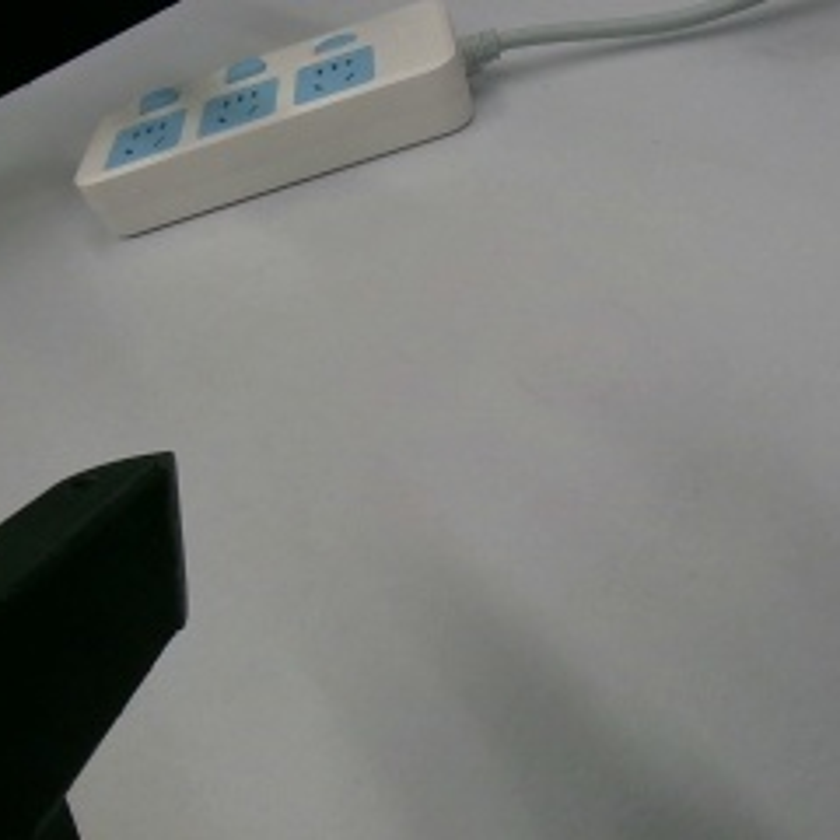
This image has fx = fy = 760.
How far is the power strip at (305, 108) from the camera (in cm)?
30.3
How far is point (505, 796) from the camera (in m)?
0.148
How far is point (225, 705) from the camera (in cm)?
17.8
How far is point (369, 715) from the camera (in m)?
0.166
